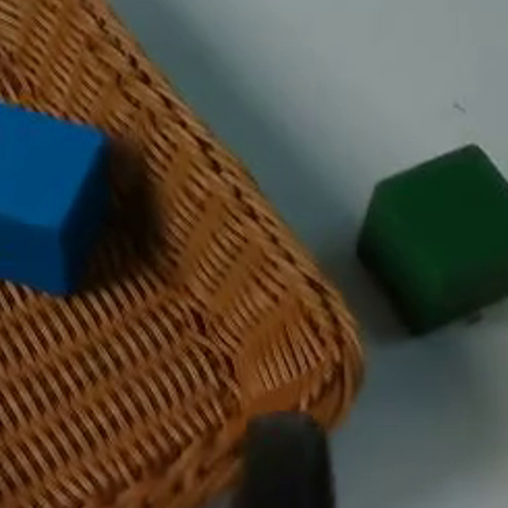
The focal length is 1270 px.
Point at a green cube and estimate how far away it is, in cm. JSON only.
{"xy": [450, 235], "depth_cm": 48.9}
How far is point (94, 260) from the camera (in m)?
0.52
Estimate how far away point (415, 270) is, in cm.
49.4
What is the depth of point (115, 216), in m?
0.53
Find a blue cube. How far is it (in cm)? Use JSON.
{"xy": [25, 189], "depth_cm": 47.6}
